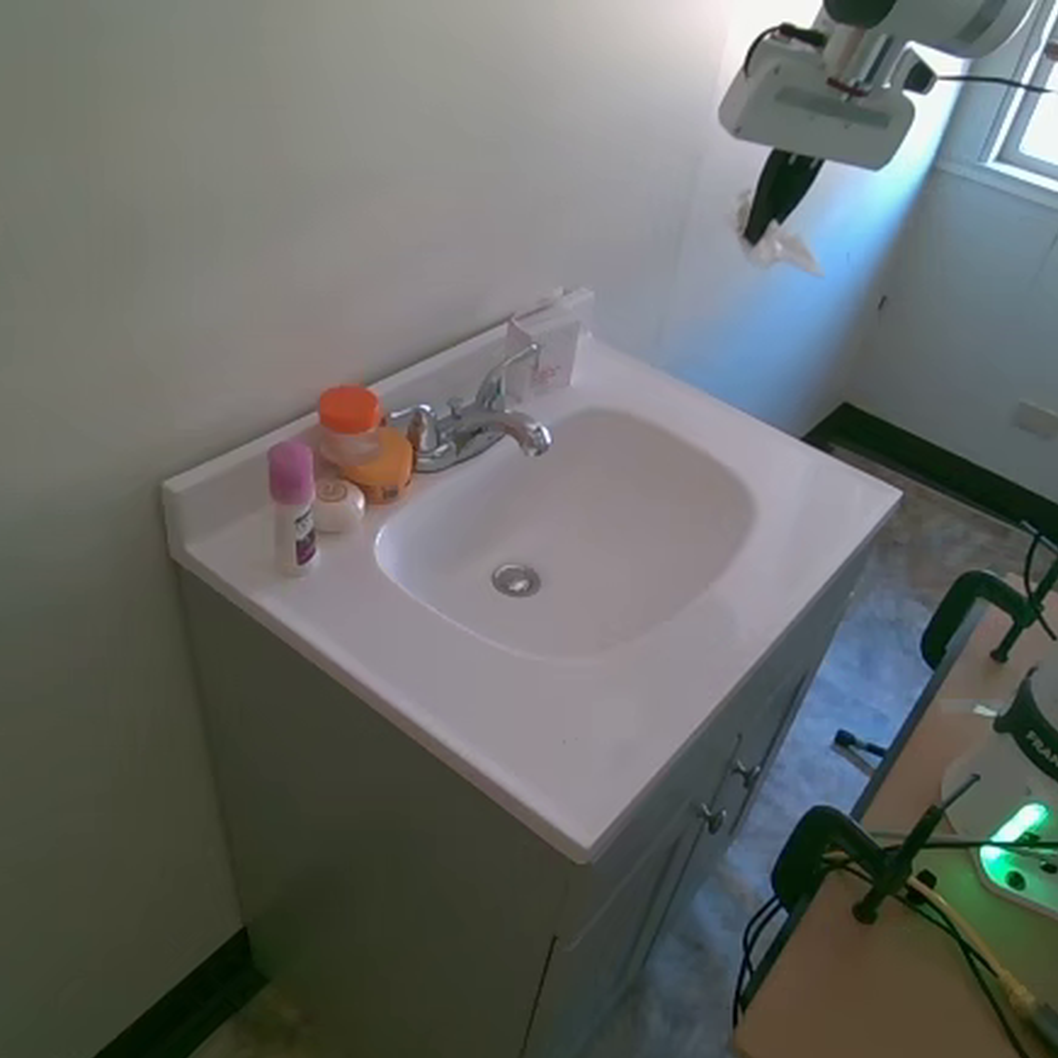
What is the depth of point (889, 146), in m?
0.927
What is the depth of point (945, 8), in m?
0.708
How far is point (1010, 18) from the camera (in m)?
0.727
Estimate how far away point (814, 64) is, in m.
0.836
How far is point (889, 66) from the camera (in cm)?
83.2
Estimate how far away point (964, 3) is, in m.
0.708
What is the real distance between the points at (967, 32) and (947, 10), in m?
0.033
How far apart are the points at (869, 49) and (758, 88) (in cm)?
9.7
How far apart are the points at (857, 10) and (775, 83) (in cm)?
13.7
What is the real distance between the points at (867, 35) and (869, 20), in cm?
10.9
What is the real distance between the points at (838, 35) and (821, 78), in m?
0.037
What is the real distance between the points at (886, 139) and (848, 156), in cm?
4.1
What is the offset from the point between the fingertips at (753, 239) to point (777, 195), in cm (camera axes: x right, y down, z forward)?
1.4, -2.6, -4.6
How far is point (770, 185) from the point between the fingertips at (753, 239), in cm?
6.1
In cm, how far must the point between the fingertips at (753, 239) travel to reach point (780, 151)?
9.4
